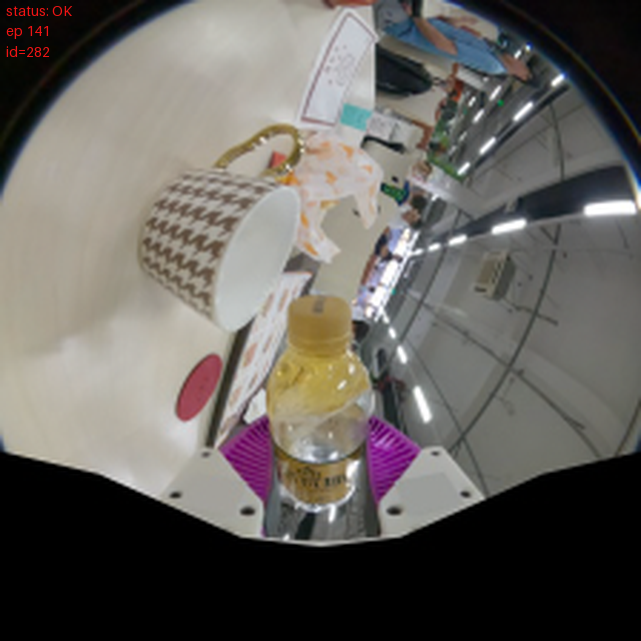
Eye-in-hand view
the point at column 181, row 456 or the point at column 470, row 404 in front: the point at column 181, row 456
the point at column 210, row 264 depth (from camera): 0.09 metres
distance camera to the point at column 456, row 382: 4.29 metres
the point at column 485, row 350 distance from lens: 3.77 metres
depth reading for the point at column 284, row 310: 0.47 metres
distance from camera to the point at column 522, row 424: 2.31 metres
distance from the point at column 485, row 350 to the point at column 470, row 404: 1.00 metres
